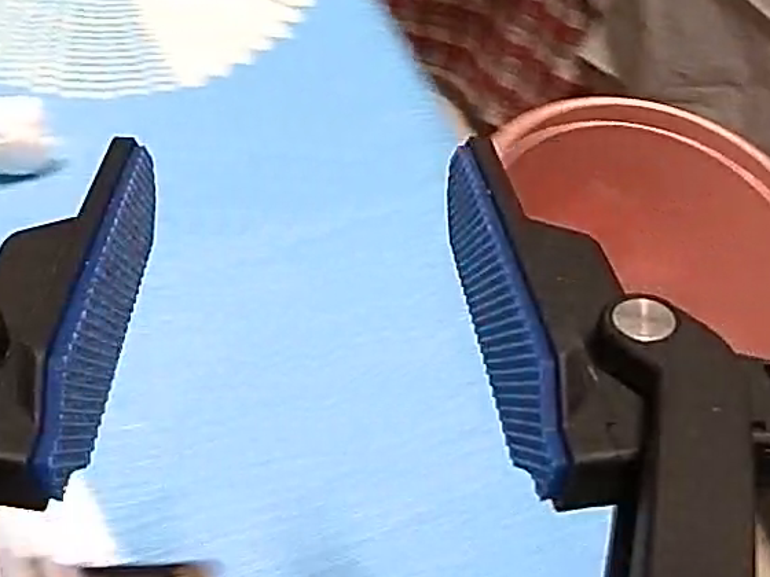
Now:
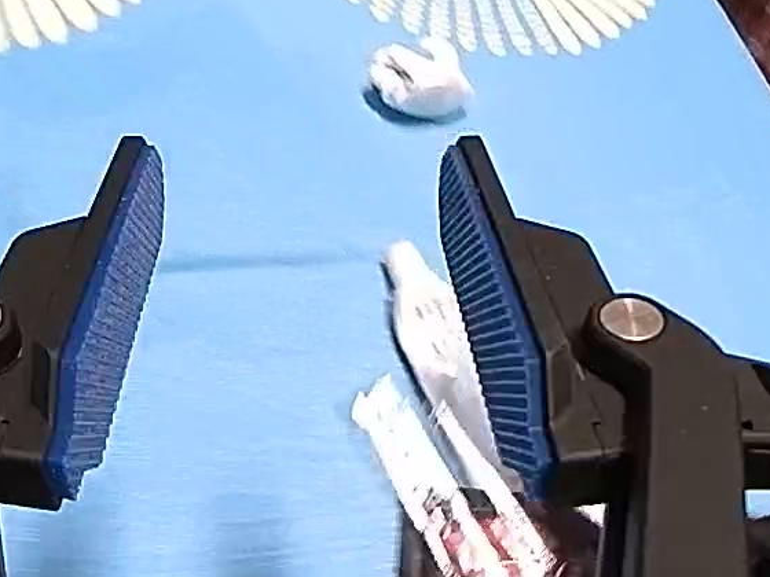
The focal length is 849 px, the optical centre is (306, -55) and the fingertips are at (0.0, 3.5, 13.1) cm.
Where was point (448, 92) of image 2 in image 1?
[20, 148]
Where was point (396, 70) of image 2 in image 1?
out of view
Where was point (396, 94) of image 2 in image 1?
out of view
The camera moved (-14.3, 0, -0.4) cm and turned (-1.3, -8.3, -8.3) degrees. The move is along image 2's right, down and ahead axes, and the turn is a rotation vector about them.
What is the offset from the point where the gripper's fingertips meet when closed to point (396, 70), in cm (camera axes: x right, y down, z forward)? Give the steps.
Same point in image 1: out of view, so can't triangulate
Depth ≈ 37.1 cm
Right of the camera = (x − centre x) × depth / focal length = (396 − 306) × 37.1 / 849 = 3.9 cm
Down from the camera = (y − centre y) × depth / focal length = (70 − (-55)) × 37.1 / 849 = 5.5 cm
From the fingertips = (right, down, depth) − fingertips = (3.9, 5.5, 37.1) − (0.0, 3.5, 13.1) = (3.9, 2.0, 24.0) cm
Between the fingers? no
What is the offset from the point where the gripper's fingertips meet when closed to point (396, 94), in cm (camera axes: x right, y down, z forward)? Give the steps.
Same point in image 1: out of view, so can't triangulate
Depth ≈ 36.2 cm
Right of the camera = (x − centre x) × depth / focal length = (396 − 306) × 36.2 / 849 = 3.8 cm
Down from the camera = (y − centre y) × depth / focal length = (94 − (-55)) × 36.2 / 849 = 6.4 cm
From the fingertips = (right, down, depth) − fingertips = (3.8, 6.4, 36.2) − (0.0, 3.5, 13.1) = (3.8, 2.9, 23.1) cm
Between the fingers? no
